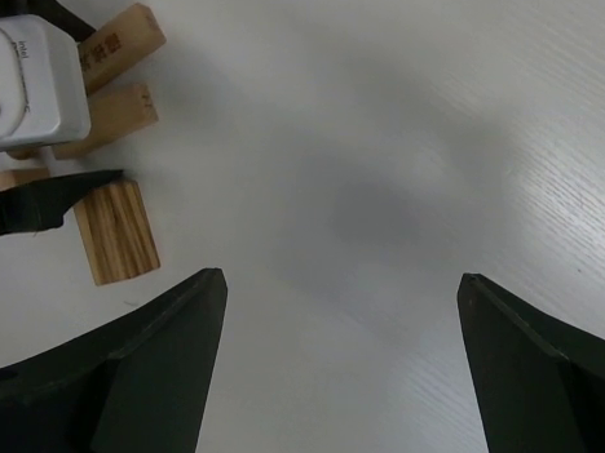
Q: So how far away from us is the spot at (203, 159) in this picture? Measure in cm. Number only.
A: 32.4
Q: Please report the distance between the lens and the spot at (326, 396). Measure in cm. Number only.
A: 32.2
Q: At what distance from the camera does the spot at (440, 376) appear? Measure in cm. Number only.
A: 29.6
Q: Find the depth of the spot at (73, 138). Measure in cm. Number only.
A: 19.5
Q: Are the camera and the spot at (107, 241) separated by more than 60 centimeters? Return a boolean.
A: False
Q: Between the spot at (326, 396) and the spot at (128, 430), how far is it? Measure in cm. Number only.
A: 24.7
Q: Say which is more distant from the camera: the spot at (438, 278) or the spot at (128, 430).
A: spot at (438, 278)
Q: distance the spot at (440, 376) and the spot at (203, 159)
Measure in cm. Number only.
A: 19.5
